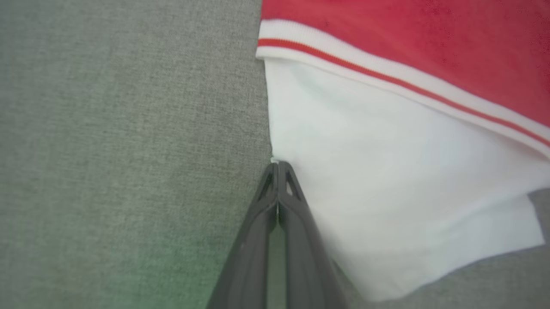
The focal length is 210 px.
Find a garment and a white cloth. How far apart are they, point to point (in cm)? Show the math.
Garment: at (409, 136), depth ≈ 10.2 cm
White cloth: at (417, 181), depth ≈ 9.8 cm
Gap in the image plane ≈ 2.2 cm
Depth gap = 10.2 − 9.8 = 0.4 cm
Straight-line distance = √(gap in the image plane² + depth gap²) = √(2.2² + 0.4²) = 2.2 cm
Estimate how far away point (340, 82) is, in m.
0.104
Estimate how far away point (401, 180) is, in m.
0.098
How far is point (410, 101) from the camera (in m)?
0.106
